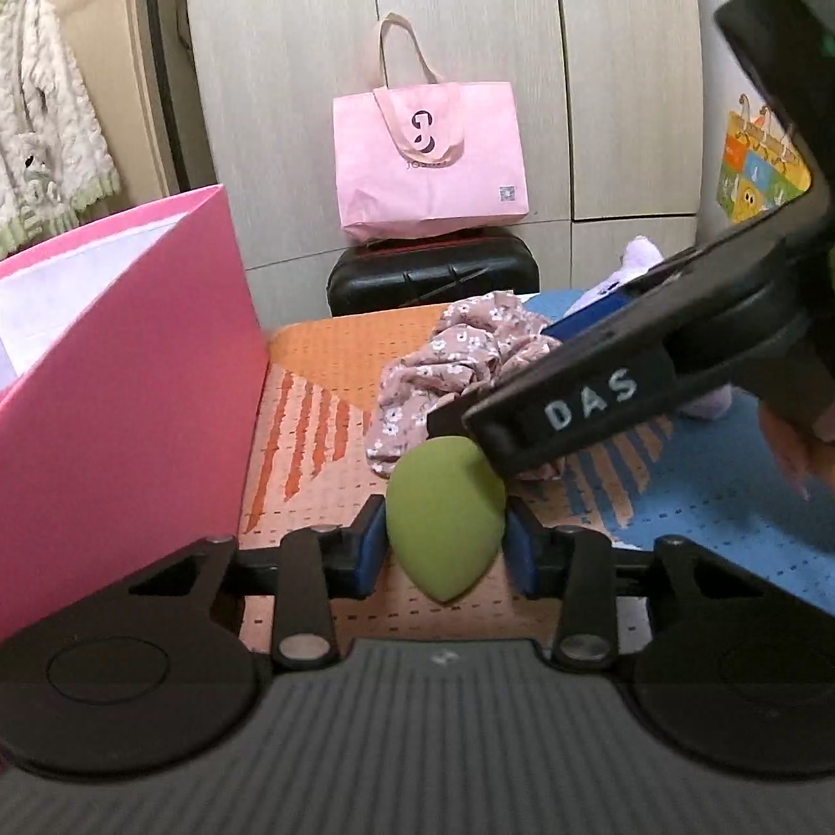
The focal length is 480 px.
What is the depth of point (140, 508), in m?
0.104
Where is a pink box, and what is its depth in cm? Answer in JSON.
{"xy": [95, 375], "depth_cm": 9.2}
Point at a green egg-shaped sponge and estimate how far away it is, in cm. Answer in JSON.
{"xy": [444, 494], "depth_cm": 13.9}
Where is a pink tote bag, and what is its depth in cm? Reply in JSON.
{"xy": [427, 158], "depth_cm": 73.1}
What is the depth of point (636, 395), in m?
0.100
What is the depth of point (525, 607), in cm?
14.1
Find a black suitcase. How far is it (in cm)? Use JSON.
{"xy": [395, 273], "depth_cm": 75.6}
